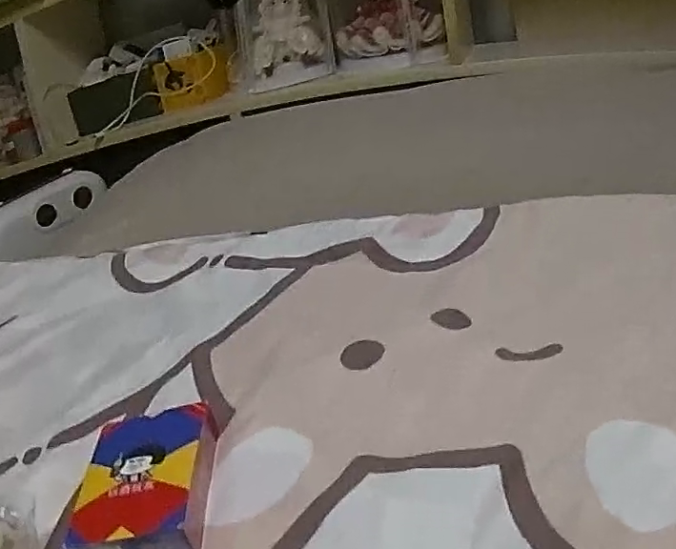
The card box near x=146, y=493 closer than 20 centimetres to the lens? No.
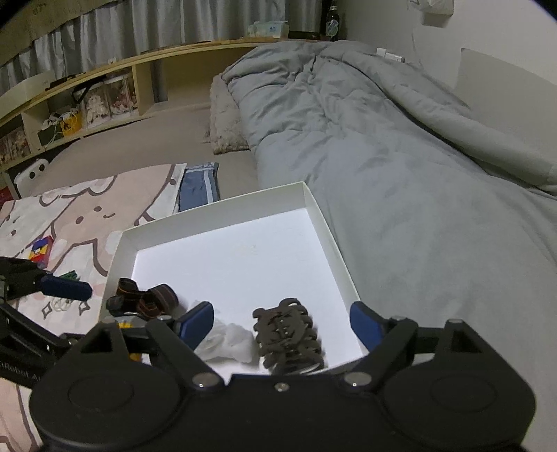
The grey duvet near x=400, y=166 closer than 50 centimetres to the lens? Yes.
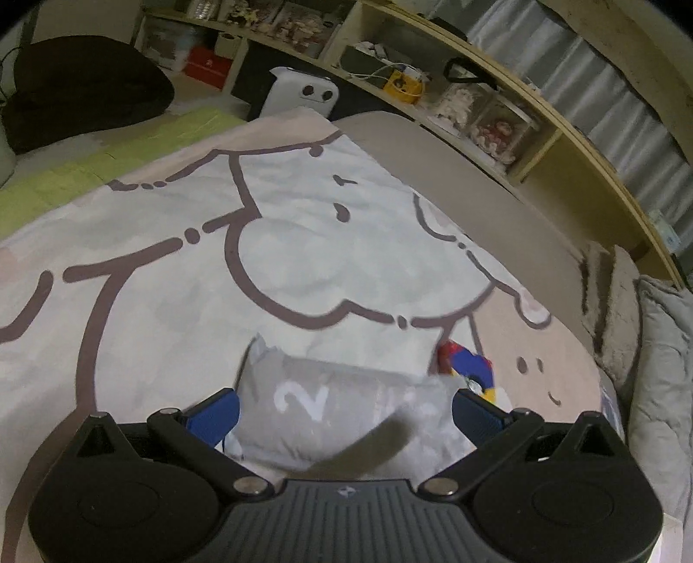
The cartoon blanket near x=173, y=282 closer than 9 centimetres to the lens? No.
